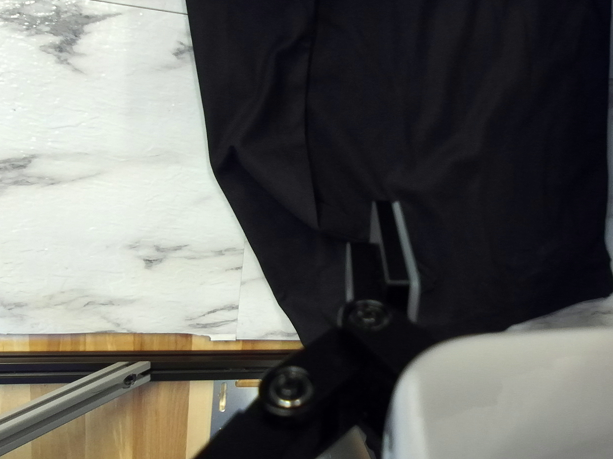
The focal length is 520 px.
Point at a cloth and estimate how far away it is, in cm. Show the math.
Pixel: (468, 121)
Endpoints: (208, 143), (606, 143)
Apparent size = 606 − 208 = 398 px
Actual size ≈ 37.7 cm
Distance from the camera = focal length × actual size ÷ apparent size = 520 × 37.7 ÷ 398 = 49.3 cm
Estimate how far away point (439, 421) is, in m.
0.069
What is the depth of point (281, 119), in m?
0.437
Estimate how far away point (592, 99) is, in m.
0.494
